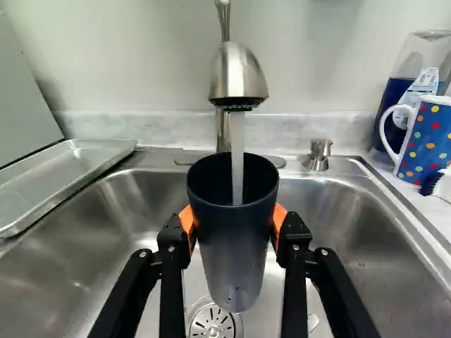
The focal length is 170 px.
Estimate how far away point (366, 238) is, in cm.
29.6
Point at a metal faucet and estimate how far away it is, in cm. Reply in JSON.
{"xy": [317, 162], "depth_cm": 36.0}
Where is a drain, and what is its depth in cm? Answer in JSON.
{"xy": [210, 322], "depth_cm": 32.5}
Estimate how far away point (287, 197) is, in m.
0.366
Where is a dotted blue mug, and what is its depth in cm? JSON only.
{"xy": [425, 153], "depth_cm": 27.9}
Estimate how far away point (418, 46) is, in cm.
31.5
